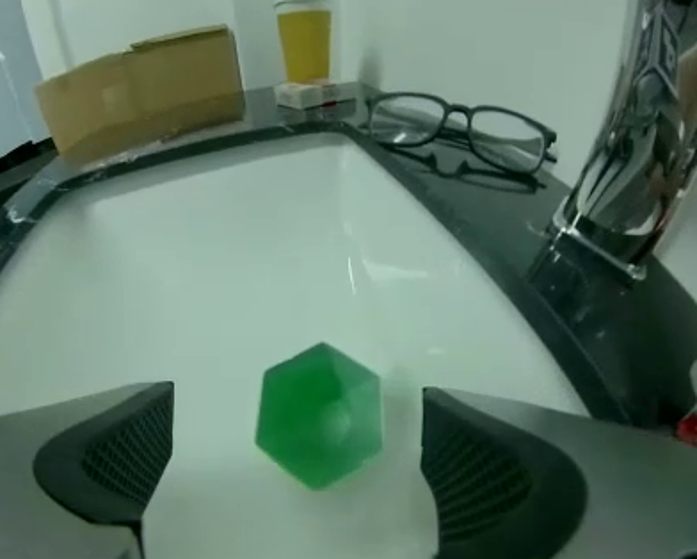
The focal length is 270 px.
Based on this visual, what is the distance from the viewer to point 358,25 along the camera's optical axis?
0.34 meters

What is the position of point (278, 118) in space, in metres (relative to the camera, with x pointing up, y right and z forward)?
(0.169, -0.069, 0.245)

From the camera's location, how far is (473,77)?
8.41 inches

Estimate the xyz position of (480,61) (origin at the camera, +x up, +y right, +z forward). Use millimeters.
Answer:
(196, 131, 198)

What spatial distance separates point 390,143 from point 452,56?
0.15m

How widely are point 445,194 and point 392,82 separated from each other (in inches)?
11.00

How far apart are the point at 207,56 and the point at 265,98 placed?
0.51 metres

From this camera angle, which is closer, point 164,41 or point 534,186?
point 534,186

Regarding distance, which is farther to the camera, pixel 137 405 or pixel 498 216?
pixel 498 216

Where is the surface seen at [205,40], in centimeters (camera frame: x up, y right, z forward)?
(65.2, -36.1, 49.8)

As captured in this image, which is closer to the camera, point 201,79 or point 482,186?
point 482,186

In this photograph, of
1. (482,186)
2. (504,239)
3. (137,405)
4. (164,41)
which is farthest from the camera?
(164,41)

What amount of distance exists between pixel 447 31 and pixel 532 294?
11.08 inches

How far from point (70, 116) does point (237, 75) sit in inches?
20.89

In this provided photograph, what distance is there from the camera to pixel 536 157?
17.1 cm

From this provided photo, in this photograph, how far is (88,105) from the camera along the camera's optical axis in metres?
0.45

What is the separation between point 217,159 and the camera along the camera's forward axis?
8.86 inches

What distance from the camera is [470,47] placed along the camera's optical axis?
7.88 inches

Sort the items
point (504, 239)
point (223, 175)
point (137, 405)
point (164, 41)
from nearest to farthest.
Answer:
point (137, 405) → point (504, 239) → point (223, 175) → point (164, 41)

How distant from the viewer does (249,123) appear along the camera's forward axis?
0.770 feet

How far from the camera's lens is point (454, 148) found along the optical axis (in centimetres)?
18.8

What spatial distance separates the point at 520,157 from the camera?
175 millimetres

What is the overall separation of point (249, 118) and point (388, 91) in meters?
0.21
